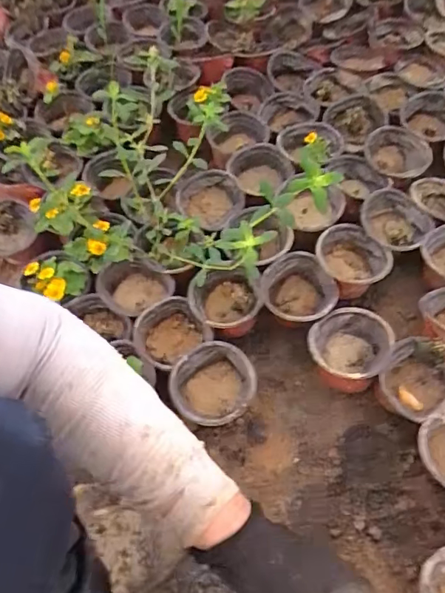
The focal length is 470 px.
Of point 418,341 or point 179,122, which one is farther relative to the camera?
point 179,122

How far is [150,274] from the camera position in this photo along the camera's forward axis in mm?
671

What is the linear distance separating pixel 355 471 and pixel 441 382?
15.1 centimetres

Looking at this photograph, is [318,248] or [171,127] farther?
[171,127]

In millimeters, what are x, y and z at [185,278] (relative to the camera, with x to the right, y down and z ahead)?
(-52, -25, 661)

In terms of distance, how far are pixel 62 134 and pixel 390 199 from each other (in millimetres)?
537

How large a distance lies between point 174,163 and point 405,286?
1.285 feet

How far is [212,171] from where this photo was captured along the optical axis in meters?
0.698

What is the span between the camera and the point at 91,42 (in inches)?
37.40

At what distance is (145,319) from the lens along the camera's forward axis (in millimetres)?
625

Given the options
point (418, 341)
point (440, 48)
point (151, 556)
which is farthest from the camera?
point (440, 48)

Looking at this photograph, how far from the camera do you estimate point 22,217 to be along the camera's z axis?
2.442 ft

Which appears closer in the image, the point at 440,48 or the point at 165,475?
the point at 165,475

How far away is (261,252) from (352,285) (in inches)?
5.54

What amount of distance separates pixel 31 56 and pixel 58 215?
0.450 m

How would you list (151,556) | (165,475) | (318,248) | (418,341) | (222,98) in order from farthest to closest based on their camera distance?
1. (222,98)
2. (318,248)
3. (418,341)
4. (151,556)
5. (165,475)

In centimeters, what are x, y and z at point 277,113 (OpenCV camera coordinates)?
(10.0, -33.1, 85.1)

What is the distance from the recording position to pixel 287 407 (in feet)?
2.026

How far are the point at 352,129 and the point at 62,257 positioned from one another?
50.5 cm

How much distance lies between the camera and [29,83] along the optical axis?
0.951 metres

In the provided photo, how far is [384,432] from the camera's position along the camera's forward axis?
58.7 centimetres

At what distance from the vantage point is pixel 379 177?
0.739 metres

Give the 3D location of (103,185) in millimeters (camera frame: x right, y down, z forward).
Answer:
(-201, -187, 792)
